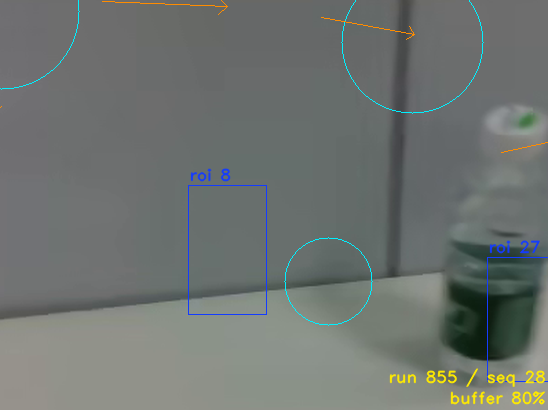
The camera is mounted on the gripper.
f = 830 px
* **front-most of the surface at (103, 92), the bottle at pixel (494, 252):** the bottle at pixel (494, 252)
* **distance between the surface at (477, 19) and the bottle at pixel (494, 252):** 16.3 cm
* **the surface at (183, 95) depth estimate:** 53.8 cm
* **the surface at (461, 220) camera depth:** 46.9 cm
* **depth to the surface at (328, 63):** 53.7 cm
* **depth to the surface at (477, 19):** 53.2 cm
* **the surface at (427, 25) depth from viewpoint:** 53.0 cm
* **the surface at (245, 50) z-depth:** 52.7 cm
